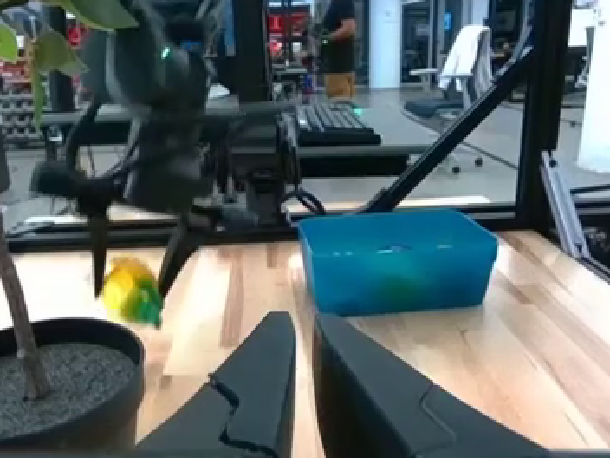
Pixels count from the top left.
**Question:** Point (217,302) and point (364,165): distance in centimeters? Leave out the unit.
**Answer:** 95.9

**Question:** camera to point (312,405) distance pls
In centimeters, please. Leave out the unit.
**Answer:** 52.0

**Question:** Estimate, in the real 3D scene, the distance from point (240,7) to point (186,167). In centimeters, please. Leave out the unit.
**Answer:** 32.2

